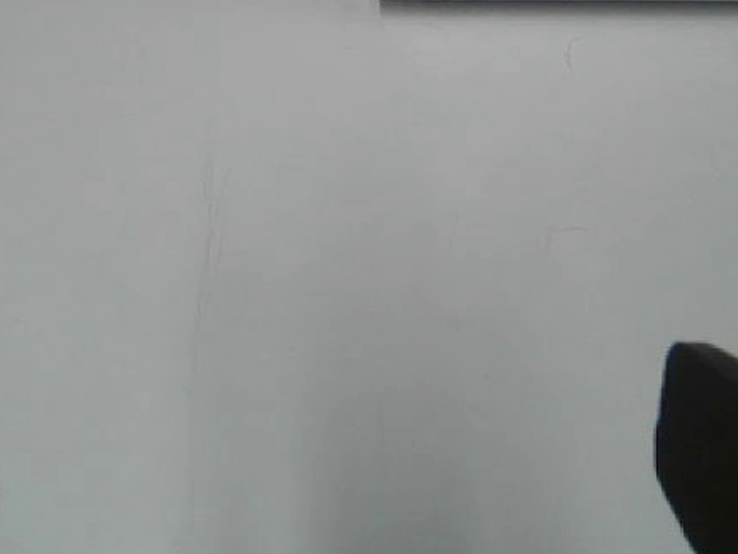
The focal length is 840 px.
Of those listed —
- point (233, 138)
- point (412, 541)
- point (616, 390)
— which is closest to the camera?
point (412, 541)

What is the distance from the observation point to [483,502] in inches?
14.19

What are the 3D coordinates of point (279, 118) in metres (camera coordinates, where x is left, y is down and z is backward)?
(0.049, -0.087, -0.452)

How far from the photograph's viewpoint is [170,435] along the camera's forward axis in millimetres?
366

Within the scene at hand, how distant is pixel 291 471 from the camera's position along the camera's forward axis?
1.187 ft

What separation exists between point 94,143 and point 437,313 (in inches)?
7.96

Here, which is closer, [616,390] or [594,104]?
[616,390]

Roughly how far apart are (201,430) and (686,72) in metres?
0.330

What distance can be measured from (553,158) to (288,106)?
0.146m

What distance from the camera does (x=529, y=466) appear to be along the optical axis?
36.9 cm

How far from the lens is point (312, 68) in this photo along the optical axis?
1.538ft

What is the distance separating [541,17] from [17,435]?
14.24 inches

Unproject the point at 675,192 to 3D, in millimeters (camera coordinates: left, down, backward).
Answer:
(-157, -44, -440)

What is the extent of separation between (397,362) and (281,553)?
0.096 meters

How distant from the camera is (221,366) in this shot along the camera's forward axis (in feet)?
1.255

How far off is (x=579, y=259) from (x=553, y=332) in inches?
1.70

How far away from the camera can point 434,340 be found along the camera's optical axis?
0.394m

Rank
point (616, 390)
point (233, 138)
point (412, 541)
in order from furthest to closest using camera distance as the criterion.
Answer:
point (233, 138)
point (616, 390)
point (412, 541)

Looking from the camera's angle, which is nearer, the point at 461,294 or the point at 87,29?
the point at 461,294

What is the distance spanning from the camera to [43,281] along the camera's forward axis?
398 mm

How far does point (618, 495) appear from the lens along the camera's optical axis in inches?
14.39

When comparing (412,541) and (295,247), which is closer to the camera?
(412,541)

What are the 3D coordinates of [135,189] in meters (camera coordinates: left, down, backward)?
(0.120, -0.045, -0.425)
